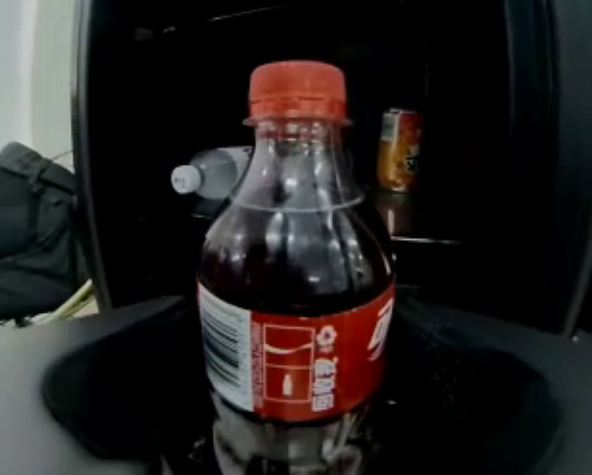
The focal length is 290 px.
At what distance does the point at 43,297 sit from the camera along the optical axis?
0.438m

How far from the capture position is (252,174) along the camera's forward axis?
7.6cm

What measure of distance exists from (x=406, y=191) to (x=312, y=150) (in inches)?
13.53

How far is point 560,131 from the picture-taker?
0.334 ft

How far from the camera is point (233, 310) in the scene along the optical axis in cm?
7.0

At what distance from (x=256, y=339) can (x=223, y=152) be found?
31.3 centimetres

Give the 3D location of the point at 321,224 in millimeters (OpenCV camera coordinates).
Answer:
(6, -3, 66)

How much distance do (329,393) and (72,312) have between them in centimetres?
57.2

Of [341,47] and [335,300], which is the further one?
[341,47]

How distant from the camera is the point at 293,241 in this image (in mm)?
65

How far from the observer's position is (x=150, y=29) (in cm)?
24.1

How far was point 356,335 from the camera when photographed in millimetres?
73

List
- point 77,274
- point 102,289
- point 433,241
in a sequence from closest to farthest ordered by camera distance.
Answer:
point 433,241 < point 102,289 < point 77,274

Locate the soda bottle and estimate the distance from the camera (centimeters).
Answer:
(295, 293), 6.6 centimeters

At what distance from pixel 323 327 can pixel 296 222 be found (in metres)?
0.025

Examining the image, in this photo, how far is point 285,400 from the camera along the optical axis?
0.076 m

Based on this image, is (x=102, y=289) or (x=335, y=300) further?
(x=102, y=289)

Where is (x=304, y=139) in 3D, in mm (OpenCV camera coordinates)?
(2, -25, 71)
